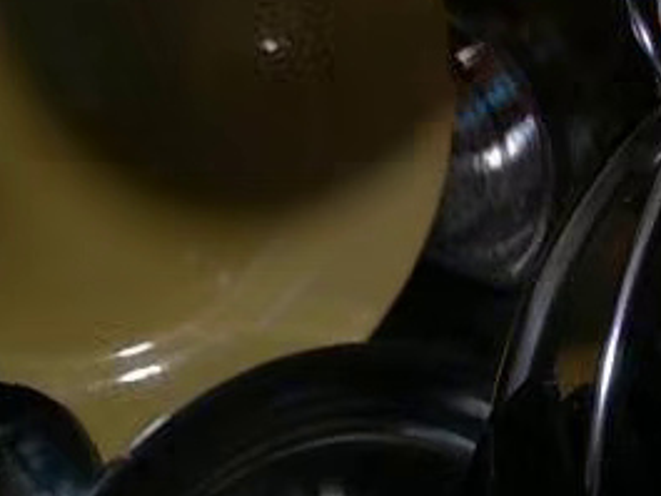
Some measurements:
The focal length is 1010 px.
(1) Quick one: depth of pixel [303, 48]? Answer in a sentence.
Solution: From where the picture was taken, pixel [303, 48] is about 0.273 metres away.
(2) Calculate the distance from pixel [303, 48] to pixel [407, 257]. Answer in a sentence.
Solution: As the crow flies, pixel [303, 48] to pixel [407, 257] is 0.062 metres.
(3) How far would I have to move to get from pixel [208, 454] to pixel [76, 255] in a straight line? Tell me briefly.
Solution: Straight-line distance, pixel [208, 454] to pixel [76, 255]: 0.073 metres.
(4) Give the depth of pixel [76, 255] relative to the camera. Answer in a sentence.
Solution: The estimated depth of pixel [76, 255] from the camera is 0.269 metres.
(5) Straight-line distance, pixel [68, 138] to pixel [225, 56]? Answer in a sentence.
Solution: Measured point to point, pixel [68, 138] and pixel [225, 56] are 0.045 metres apart.
(6) Say which is nearer to the lens: pixel [135, 467] or pixel [407, 257]. Answer in a sentence.
Solution: Of the two, pixel [135, 467] and pixel [407, 257], the one nearest the camera is pixel [135, 467].
(7) between pixel [225, 56] and pixel [208, 454] which is further from camera
Answer in a sentence.
Solution: Given pixel [225, 56] and pixel [208, 454], the farther one from the lens is pixel [225, 56].
(8) Please report the distance between the lens and pixel [68, 138]. Answer in a sentence.
Solution: Relative to the camera, pixel [68, 138] sits at a depth of 0.268 metres.
